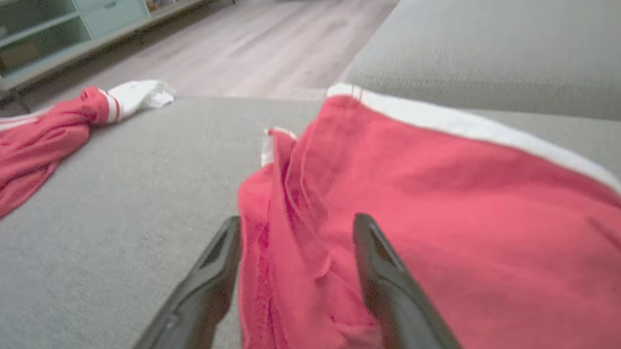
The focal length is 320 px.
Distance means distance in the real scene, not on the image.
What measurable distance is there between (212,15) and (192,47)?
2.646ft

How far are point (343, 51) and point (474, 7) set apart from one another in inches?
41.02

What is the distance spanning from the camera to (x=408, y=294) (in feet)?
0.252

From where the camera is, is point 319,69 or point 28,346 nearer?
point 28,346

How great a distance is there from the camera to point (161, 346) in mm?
61

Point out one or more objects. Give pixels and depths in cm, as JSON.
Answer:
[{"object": "shorts", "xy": [461, 199], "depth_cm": 13.7}]

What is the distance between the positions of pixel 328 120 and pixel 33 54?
232.2cm

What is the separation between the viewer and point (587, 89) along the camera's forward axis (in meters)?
0.393

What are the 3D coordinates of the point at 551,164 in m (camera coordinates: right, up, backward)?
(0.100, 0.004, -0.135)

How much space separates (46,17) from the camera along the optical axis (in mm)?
1792

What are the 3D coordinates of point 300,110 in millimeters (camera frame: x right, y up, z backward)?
(-11, 69, -347)

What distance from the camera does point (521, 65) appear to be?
1.407ft

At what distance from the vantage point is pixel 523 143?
14.4cm

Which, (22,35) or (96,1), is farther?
(96,1)

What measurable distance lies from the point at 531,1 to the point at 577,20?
9.9 centimetres

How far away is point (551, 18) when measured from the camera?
48.9cm

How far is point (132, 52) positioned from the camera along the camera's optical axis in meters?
2.129

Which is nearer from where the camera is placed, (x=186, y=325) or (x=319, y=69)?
(x=186, y=325)
